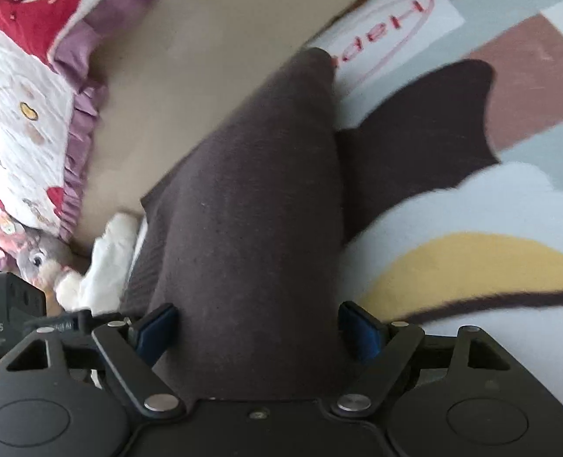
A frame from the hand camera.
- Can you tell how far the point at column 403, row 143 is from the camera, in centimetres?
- approximately 16.6 centimetres
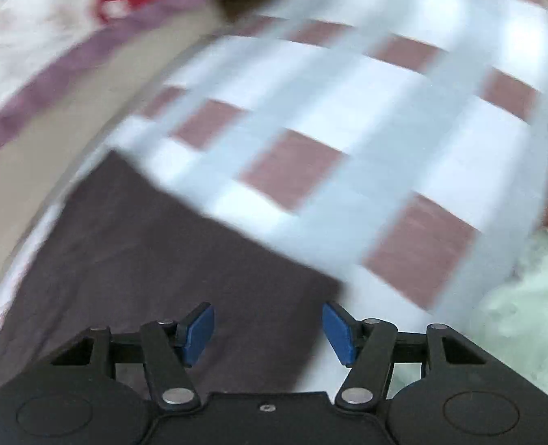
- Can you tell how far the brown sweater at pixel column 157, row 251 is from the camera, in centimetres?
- approximately 24.1 centimetres
